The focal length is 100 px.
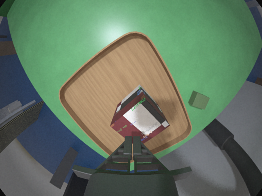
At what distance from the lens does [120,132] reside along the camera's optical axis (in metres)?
0.138

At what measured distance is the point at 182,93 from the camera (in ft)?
0.668

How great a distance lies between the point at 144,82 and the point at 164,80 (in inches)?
1.72

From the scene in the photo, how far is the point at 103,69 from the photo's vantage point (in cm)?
18.7

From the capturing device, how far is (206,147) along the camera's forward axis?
16.00 inches

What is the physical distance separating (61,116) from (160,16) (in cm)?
35.1

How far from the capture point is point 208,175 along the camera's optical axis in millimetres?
267

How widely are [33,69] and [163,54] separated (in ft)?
1.169

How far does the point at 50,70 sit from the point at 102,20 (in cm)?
17.7

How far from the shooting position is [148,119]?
12.9 centimetres

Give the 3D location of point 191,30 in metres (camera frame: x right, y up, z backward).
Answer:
(0.135, 0.150, -0.154)

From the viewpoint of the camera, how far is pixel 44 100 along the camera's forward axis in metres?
0.217

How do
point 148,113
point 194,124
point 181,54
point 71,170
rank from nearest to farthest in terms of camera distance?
point 148,113 < point 181,54 < point 194,124 < point 71,170

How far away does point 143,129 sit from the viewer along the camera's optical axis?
5.33 inches

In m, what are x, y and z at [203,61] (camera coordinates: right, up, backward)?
(0.169, 0.084, -0.176)

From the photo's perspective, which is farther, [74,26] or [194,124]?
[194,124]
